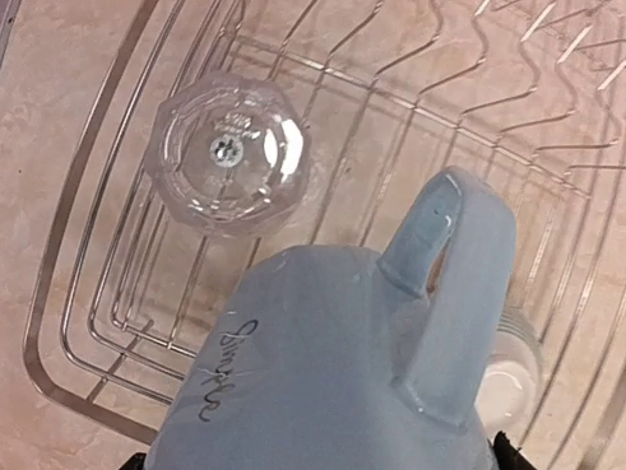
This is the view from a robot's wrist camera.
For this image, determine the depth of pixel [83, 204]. ~27.8 centimetres
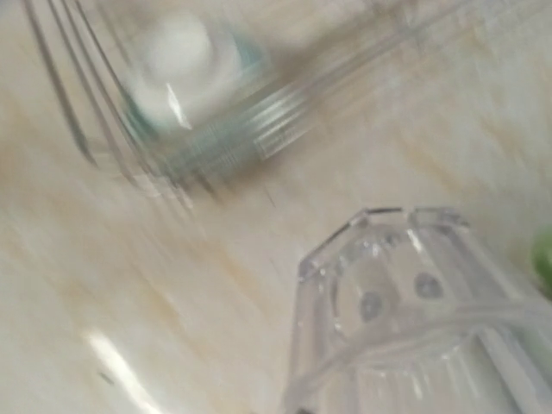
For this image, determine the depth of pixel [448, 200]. ~26.7 centimetres
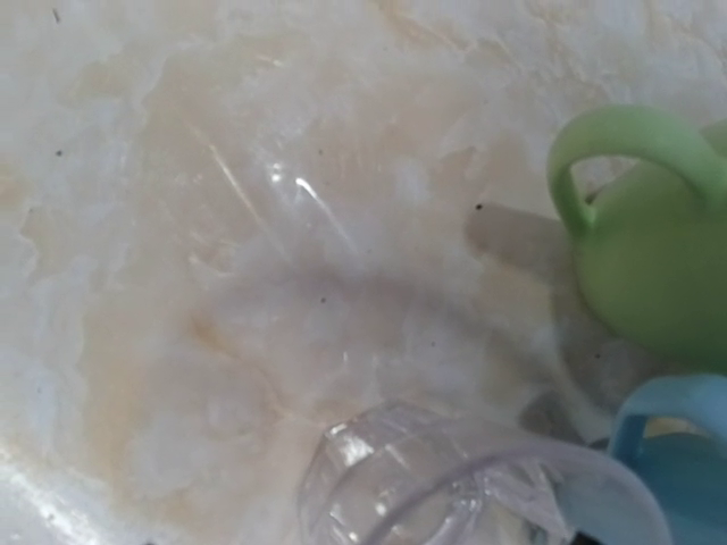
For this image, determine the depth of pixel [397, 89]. ~19.7 centimetres
